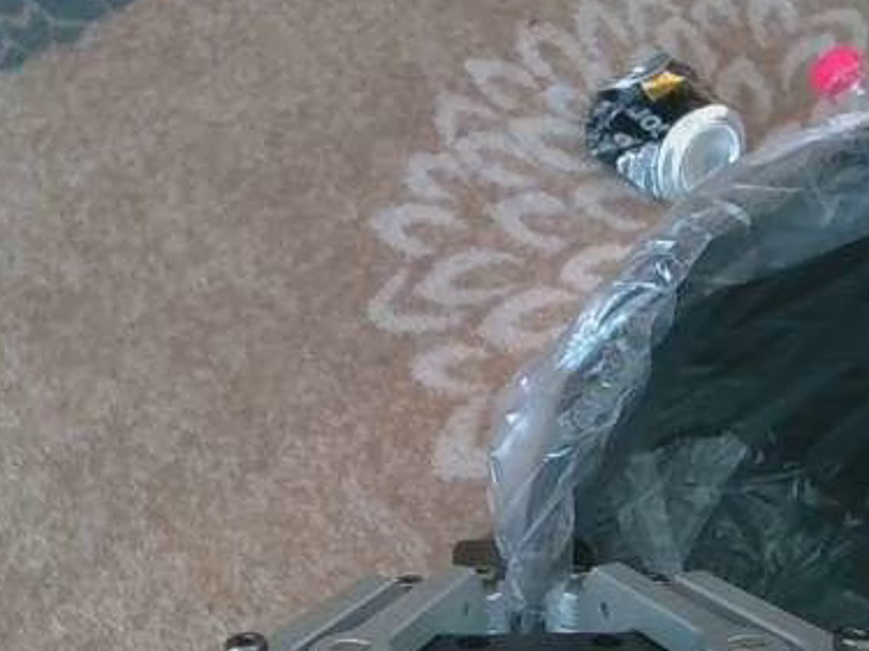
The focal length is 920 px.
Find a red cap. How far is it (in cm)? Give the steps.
Position in the image: (835, 72)
Endpoints: (812, 82), (862, 57)
Size in pixels = √((862 − 812)² + (82 − 57)²) = 56 px
Physical size ≈ 3.4 cm
Distance from the camera = focal length × physical size ÷ size in pixels = 920 × 3.4 ÷ 56 = 55.9 cm
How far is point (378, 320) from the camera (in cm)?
53.4
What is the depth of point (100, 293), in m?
0.533
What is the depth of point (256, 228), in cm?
55.6
